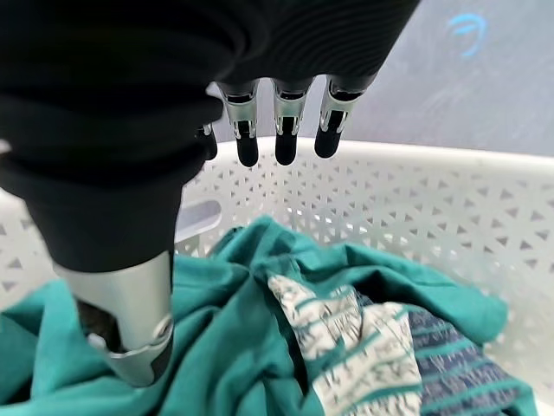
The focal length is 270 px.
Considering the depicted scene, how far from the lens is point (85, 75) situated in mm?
42

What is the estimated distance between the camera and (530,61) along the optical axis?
0.282 metres

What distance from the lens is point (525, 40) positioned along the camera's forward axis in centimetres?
27.7

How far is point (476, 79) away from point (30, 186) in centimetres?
42.2

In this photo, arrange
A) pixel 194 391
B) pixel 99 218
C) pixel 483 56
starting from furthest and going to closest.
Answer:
pixel 483 56 → pixel 194 391 → pixel 99 218

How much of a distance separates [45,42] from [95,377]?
0.381 ft

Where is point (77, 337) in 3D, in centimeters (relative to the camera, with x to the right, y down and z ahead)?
(-7.4, 4.7, 11.0)

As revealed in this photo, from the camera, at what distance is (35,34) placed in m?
0.037

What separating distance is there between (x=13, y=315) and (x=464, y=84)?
0.453 meters

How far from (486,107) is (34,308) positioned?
0.452m

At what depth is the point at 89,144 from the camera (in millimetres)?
43

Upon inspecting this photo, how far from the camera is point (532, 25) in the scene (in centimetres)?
26.9

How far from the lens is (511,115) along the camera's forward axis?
30.9 centimetres

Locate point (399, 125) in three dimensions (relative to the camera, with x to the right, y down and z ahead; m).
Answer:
(0.187, -0.131, 0.376)

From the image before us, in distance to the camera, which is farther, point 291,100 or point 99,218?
point 291,100

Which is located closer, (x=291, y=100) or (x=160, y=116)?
(x=160, y=116)

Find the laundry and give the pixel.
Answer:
(286, 339)

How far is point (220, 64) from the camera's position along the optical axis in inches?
2.15
